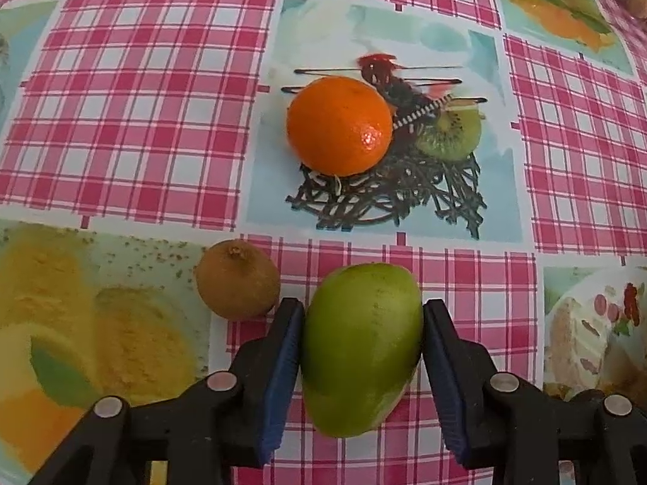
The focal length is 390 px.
Q1. how wide would u say the loose orange is
Measure in meters. Answer in a sentence.
A1. Side to side, the width of the loose orange is about 0.037 metres.

Q2. Depth of the loose orange from the viewer in meters? Answer in a sentence.
A2. The camera's distance to the loose orange comes out to 0.124 metres.

Q3. How long would a straight line from the brown round fruit at pixel [238, 279] to the green mango at pixel [359, 368] be in meters? Answer in a sentence.
A3. The estimated distance from the green mango to the brown round fruit is 0.043 metres.

